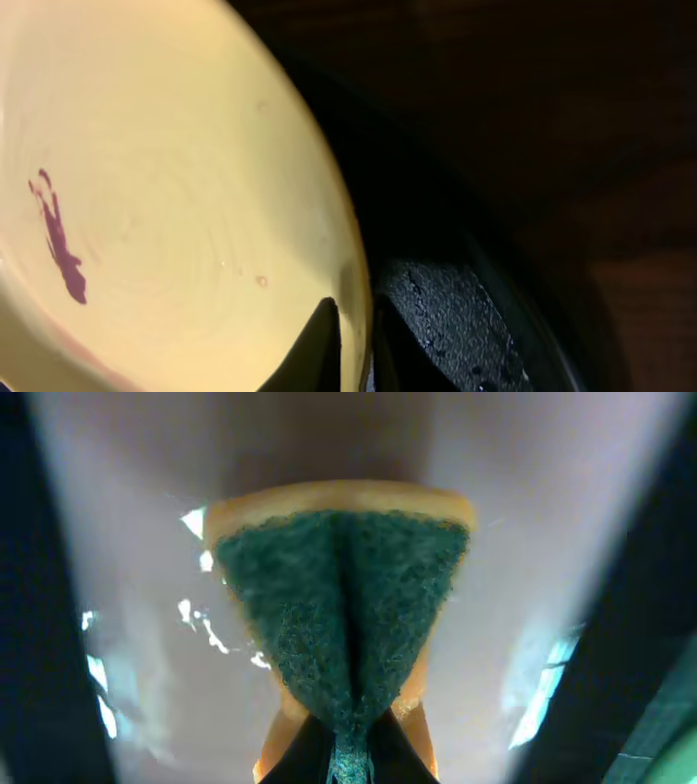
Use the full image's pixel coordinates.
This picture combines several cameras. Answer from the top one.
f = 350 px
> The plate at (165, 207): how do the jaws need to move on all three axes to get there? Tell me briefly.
It needs 5.7 cm to the left, 2.1 cm up and 2.7 cm forward.
